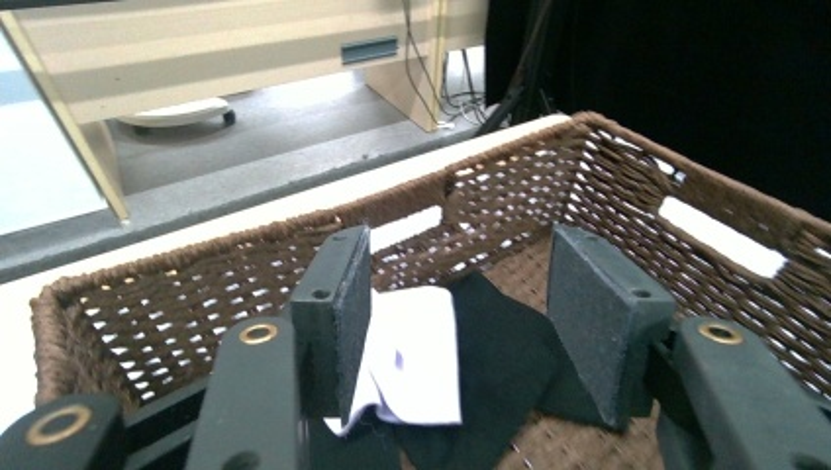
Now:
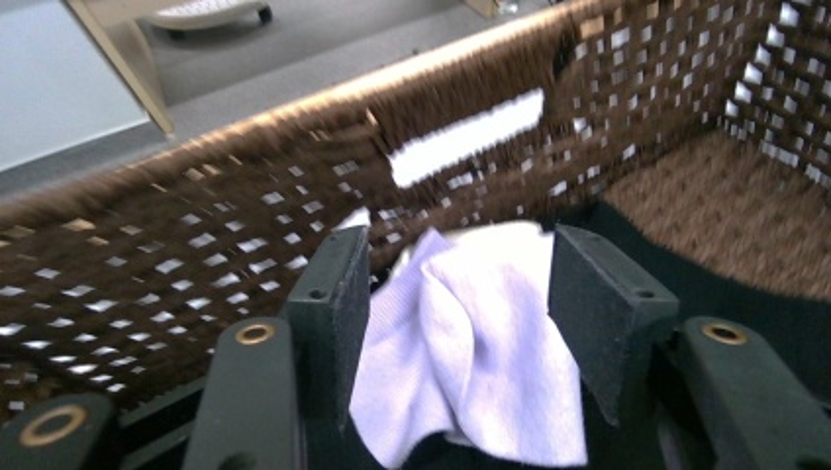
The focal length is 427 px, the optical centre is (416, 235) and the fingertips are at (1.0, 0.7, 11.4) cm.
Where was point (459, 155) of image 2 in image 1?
[390, 242]
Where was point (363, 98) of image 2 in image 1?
[334, 209]
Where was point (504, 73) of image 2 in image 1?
[414, 196]
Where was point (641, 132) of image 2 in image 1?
[510, 231]
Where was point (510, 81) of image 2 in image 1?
[418, 200]
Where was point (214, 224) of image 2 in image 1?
[241, 277]
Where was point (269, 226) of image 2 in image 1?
[271, 280]
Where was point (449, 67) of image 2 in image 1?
[382, 192]
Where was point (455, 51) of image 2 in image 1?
[385, 183]
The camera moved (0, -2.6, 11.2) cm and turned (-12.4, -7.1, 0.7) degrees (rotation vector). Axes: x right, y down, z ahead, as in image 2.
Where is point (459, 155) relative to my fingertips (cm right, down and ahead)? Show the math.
Same point in image 1: (390, 242)
Lens distortion: small
Without the rotation = (390, 242) rotated by (12.4, 7.1, -0.7) degrees = (443, 148)
Shift in x = 443 − 459 = -16 px
Pixels from centre = 443 − 416 = 27 px
Depth = (focal length × move right − pixels from centre × move ahead) ÷ shift = (427 × 0 − 27 × 11.2) ÷ (-16) = (0 − 302.4) ÷ (-16) = -302.4 ÷ (-16) = 18.9 cm
Right of the camera = (x − centre x) × depth ÷ focal length = (459 − 416) × 18.9 ÷ 427 = 1.9 cm
Down from the camera = (y − centre y) × depth ÷ focal length = (155 − 235) × 18.9 ÷ 427 = -3.5 cm
From the fingertips = (right, down, depth) − fingertips = (1.9, -3.5, 18.9) − (1.0, 0.7, 11.4) = (0.9, -4.2, 7.5) cm
Between the fingers? no
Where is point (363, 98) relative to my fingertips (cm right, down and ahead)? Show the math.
Same point in image 1: (334, 209)
Lens distortion: small, but the point shifts too little to triangulate reliably
Estimated depth ≈ 14.4 cm
Right of the camera = (x − centre x) × depth ÷ focal length = (363 − 416) × 14.4 ÷ 427 = -1.8 cm
Down from the camera = (y − centre y) × depth ÷ focal length = (98 − 235) × 14.4 ÷ 427 = -4.6 cm
From the fingertips = (right, down, depth) − fingertips = (-1.8, -4.6, 14.4) − (1.0, 0.7, 11.4) = (-2.8, -5.3, 3.0) cm
Between the fingers? no
